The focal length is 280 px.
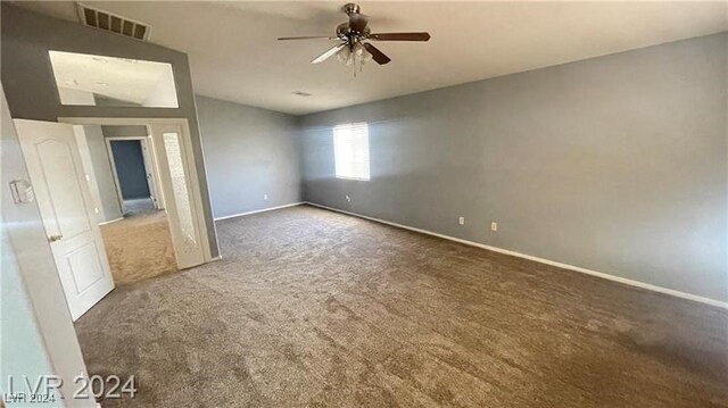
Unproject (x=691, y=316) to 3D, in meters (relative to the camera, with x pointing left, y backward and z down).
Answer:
(-2.80, -2.43, 0.96)

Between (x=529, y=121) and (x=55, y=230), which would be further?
(x=529, y=121)

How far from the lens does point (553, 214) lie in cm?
347

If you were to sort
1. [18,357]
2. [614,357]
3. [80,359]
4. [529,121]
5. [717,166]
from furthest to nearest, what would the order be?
1. [529,121]
2. [717,166]
3. [614,357]
4. [80,359]
5. [18,357]

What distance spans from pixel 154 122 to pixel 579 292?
5197 millimetres

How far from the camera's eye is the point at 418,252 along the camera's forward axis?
414 centimetres

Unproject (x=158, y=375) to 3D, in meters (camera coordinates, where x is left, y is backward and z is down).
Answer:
(1.48, -2.05, 1.24)

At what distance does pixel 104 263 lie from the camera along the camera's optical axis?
10.8 ft

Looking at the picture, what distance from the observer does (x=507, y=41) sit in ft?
8.73

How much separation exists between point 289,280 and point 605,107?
392 centimetres

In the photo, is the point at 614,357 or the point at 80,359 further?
the point at 614,357

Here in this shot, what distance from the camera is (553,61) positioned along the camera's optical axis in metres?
3.10

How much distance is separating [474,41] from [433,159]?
2.15m

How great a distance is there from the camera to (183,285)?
341 cm

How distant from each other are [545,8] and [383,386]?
2.90 m

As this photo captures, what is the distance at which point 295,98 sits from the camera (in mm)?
5609

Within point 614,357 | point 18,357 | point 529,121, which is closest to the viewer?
point 18,357

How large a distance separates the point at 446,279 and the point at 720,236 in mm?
2377

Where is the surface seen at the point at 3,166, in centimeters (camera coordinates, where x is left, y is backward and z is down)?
(168, -132, -17)

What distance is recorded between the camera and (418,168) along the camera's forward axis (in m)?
4.95

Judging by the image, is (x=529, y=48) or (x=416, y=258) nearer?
(x=529, y=48)

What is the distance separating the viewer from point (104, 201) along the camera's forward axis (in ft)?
21.3

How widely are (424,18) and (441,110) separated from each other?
86.8 inches
